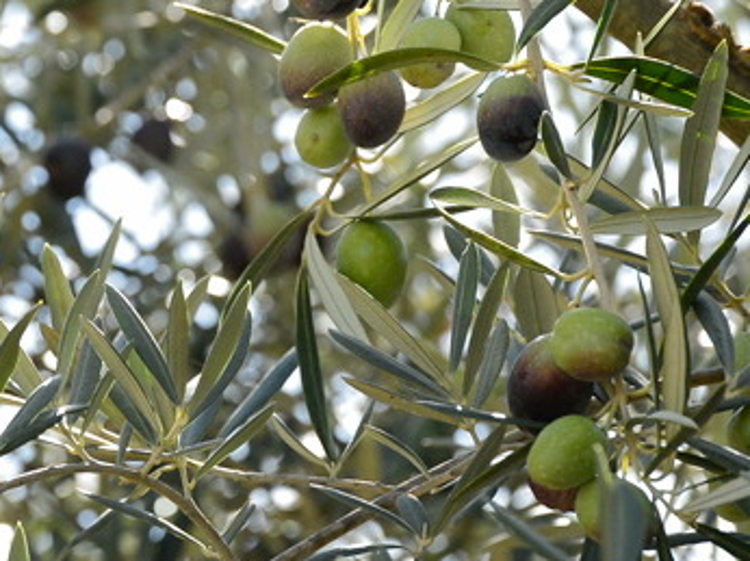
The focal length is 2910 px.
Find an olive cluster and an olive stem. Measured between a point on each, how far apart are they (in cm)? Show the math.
Olive cluster: pixel (382, 94), depth ≈ 64.1 cm
Olive stem: pixel (588, 248), depth ≈ 60.4 cm
Gap in the image plane ≈ 5.2 cm
Depth gap = 64.1 - 60.4 = 3.7 cm
Straight-line distance = √(gap in the image plane² + depth gap²) = √(5.2² + 3.7²) = 6.4 cm
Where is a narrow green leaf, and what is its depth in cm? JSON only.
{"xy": [668, 328], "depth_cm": 60.3}
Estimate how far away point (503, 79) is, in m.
0.634
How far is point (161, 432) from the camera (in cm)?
68.0
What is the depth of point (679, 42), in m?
0.769
